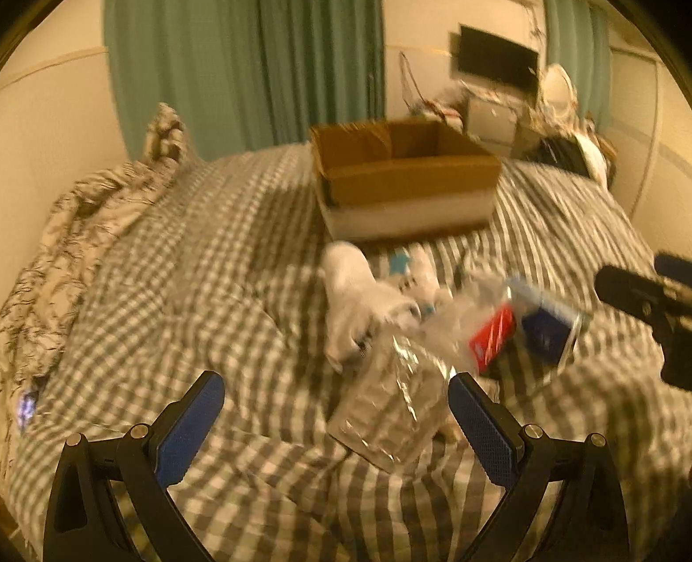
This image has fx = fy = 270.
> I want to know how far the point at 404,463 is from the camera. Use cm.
15.5 cm
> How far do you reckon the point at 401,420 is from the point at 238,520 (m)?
0.126 m
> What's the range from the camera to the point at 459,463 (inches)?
5.4 in
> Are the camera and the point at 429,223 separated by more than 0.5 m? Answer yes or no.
no
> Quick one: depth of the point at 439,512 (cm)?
11.2 cm
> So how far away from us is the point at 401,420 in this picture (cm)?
15.9 cm
